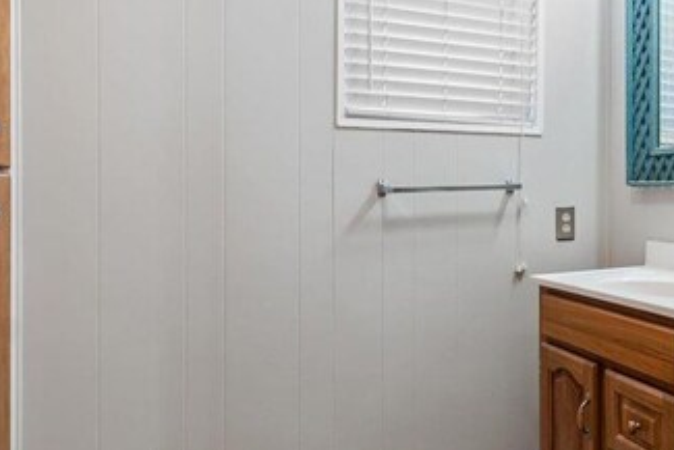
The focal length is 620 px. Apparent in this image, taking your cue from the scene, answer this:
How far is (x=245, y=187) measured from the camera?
6.15 ft

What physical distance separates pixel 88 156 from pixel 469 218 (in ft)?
3.73

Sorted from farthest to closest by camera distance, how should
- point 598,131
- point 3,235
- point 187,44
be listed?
point 598,131, point 187,44, point 3,235

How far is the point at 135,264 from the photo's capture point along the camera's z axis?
1821 mm

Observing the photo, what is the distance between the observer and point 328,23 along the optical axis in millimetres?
1910

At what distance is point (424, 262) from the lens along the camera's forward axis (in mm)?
2036

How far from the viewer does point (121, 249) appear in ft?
5.94

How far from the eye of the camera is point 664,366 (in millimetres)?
1310

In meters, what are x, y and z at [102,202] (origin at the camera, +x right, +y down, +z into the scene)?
(-0.60, -0.07, 1.79)

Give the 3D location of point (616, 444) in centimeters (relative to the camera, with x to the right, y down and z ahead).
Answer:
(71, 56, 150)

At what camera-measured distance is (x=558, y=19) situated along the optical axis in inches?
83.1

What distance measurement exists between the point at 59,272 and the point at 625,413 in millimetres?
1487

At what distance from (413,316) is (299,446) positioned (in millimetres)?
518

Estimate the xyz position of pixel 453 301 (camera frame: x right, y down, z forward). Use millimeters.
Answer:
(398, 258, 2072)

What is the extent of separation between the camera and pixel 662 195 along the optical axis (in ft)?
6.28

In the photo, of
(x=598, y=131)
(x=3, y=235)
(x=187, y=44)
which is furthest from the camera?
(x=598, y=131)

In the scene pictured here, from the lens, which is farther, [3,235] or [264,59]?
[264,59]

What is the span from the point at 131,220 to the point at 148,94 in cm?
34

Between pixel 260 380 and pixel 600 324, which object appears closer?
pixel 600 324

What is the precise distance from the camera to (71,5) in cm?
174

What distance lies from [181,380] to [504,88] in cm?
136

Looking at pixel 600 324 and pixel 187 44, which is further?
pixel 187 44

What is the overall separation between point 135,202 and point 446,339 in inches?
40.9
